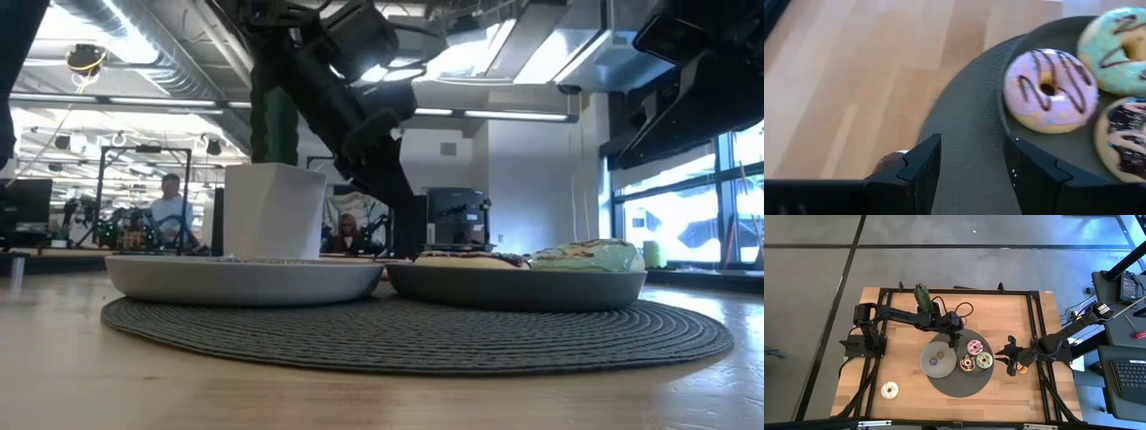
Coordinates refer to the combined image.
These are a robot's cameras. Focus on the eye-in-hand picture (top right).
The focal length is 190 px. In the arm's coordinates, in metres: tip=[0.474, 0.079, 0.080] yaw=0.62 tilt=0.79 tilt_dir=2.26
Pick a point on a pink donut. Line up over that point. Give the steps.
Pink donut: at (1050, 90)
Going straight down, the gripper lands at: (973, 164)
Offset right in the image ~ 0.072 m
Offset up in the image ~ 0.062 m
Image right, in the arm's axes = (cos(yaw), sin(yaw)) = (cos(0.62), sin(0.62)) = (0.814, 0.581)
Image up, in the arm's axes = (-sin(yaw), cos(yaw)) = (-0.581, 0.814)
Move = offset right * image right + offset up * image up = 0.072 * (0.814, 0.581) + 0.062 * (-0.581, 0.814) = (0.023, 0.092) m
New position = tip + move = (0.474, 0.079) + (0.023, 0.092) = (0.497, 0.171) m
Distance to move = sqrt(0.023**2 + 0.092**2) = 0.095 m
Lined up already (within 0.02 m)? 0.095 >= 0.02, so no
